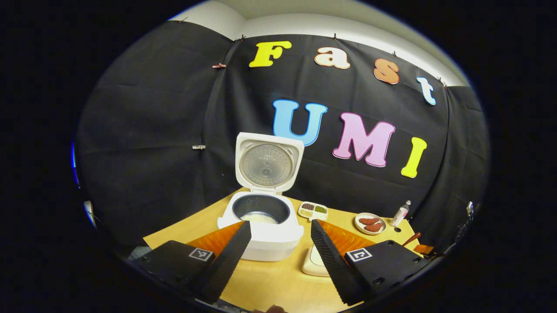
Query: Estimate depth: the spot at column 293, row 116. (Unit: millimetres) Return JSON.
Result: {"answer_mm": 800}
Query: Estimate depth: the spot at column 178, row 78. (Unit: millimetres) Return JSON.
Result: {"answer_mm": 548}
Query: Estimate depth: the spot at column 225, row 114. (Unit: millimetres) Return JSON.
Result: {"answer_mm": 902}
